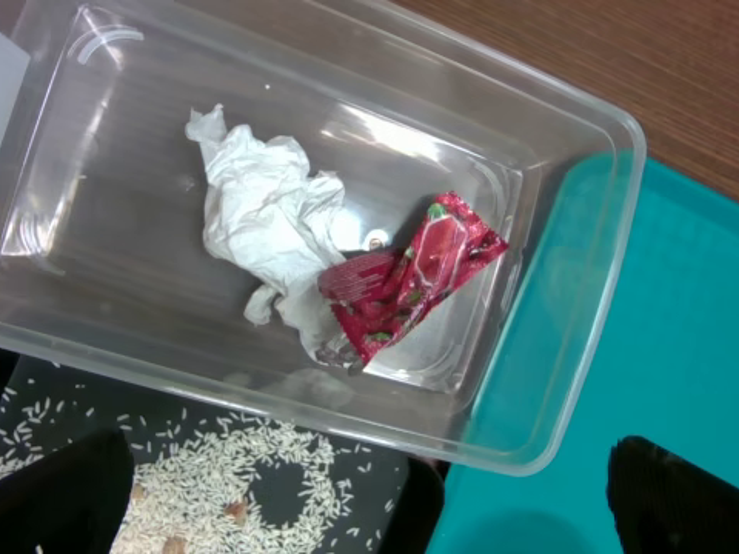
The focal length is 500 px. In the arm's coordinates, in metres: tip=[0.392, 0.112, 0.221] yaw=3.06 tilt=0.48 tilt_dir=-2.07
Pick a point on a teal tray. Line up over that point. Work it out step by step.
Teal tray: pixel (735, 322)
Going straight down, the gripper lands at: (300, 329)
Offset right in the image: about 0.335 m
Offset up in the image: about -0.004 m
Image right, in the arm's axes = (cos(yaw), sin(yaw)) = (cos(3.06), sin(3.06)) = (-0.997, 0.082)
Image up, in the arm's axes = (-sin(yaw), cos(yaw)) = (-0.082, -0.997)
Move = offset right * image right + offset up * image up = 0.335 * (-0.997, 0.082) + (-0.004) * (-0.082, -0.997) = (-0.334, 0.031) m
Target = tip + move = (0.392, 0.112) + (-0.334, 0.031) = (0.058, 0.143) m
Length of the move = sqrt((-0.334)^2 + 0.031^2) = 0.335 m
Already lined up (within 0.02 m)? 0.335 >= 0.02, so no
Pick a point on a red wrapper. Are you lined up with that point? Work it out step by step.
Red wrapper: pixel (387, 287)
Going straight down, the gripper lands at: (300, 329)
Offset right in the image: about 0.048 m
Offset up in the image: about 0.025 m
Image right, in the arm's axes = (cos(yaw), sin(yaw)) = (cos(3.06), sin(3.06)) = (-0.997, 0.082)
Image up, in the arm's axes = (-sin(yaw), cos(yaw)) = (-0.082, -0.997)
Move = offset right * image right + offset up * image up = 0.048 * (-0.997, 0.082) + 0.025 * (-0.082, -0.997) = (-0.050, -0.021) m
Target = tip + move = (0.392, 0.112) + (-0.050, -0.021) = (0.342, 0.091) m
Length of the move = sqrt((-0.050)^2 + (-0.021)^2) = 0.054 m
Lined up (within 0.02 m)? 0.054 >= 0.02, so no
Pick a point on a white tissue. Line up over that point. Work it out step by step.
White tissue: pixel (270, 210)
Going straight down, the gripper lands at: (300, 329)
Offset right in the image: about -0.017 m
Offset up in the image: about 0.066 m
Image right, in the arm's axes = (cos(yaw), sin(yaw)) = (cos(3.06), sin(3.06)) = (-0.997, 0.082)
Image up, in the arm's axes = (-sin(yaw), cos(yaw)) = (-0.082, -0.997)
Move = offset right * image right + offset up * image up = -0.017 * (-0.997, 0.082) + 0.066 * (-0.082, -0.997) = (0.012, -0.067) m
Target = tip + move = (0.392, 0.112) + (0.012, -0.067) = (0.404, 0.045) m
Length of the move = sqrt(0.012^2 + (-0.067)^2) = 0.068 m
Already lined up (within 0.02 m)? 0.068 >= 0.02, so no
